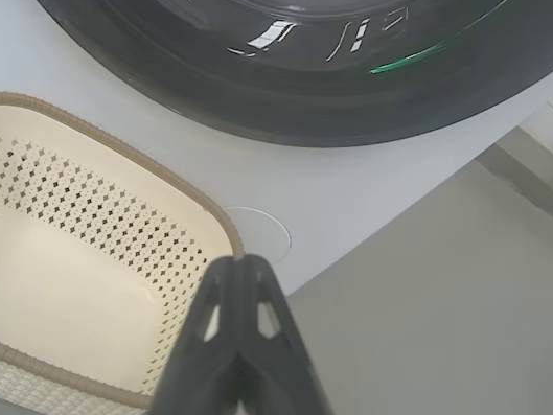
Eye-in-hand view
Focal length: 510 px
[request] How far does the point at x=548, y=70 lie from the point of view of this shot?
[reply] 13.6 in.
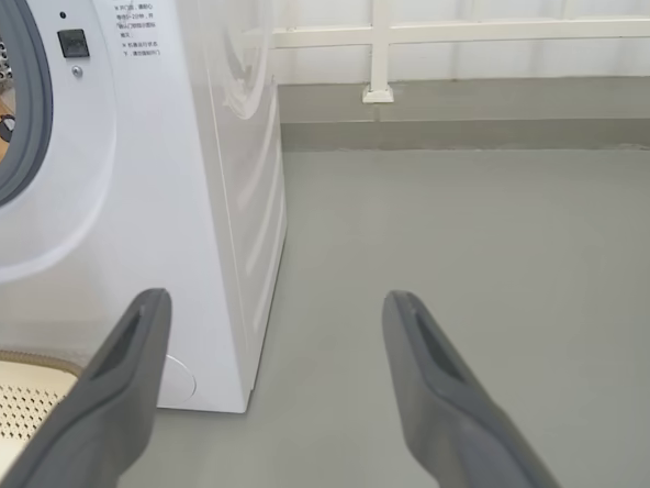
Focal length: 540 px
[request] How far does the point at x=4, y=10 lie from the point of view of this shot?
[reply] 14.5 in.
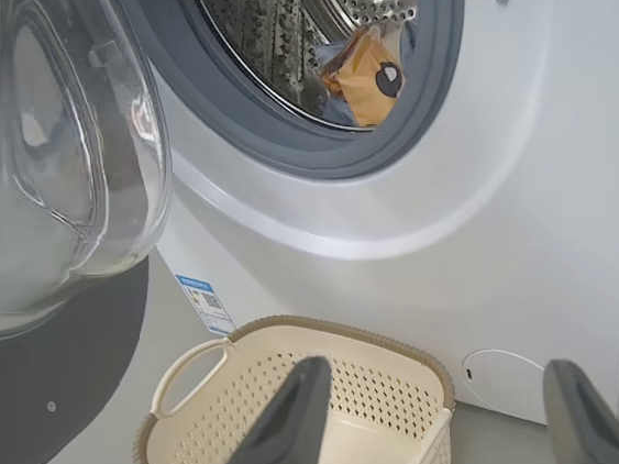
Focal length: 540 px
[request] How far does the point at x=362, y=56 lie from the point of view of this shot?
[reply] 21.6 in.
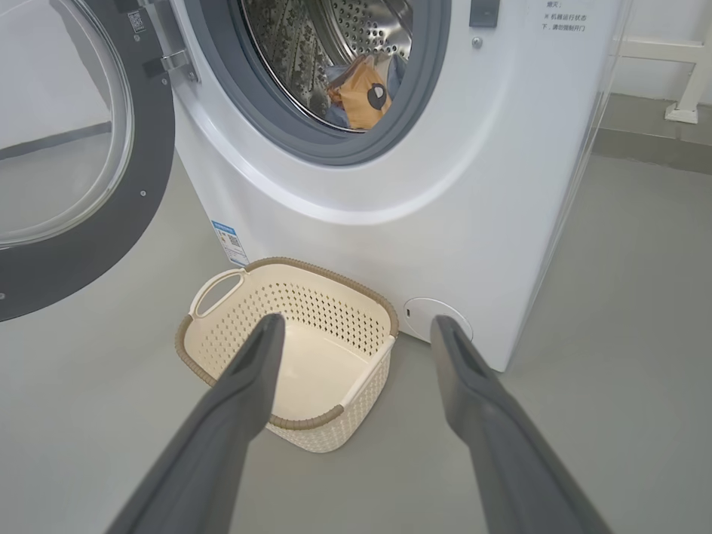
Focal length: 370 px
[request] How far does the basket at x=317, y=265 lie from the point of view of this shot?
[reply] 22.8 in.
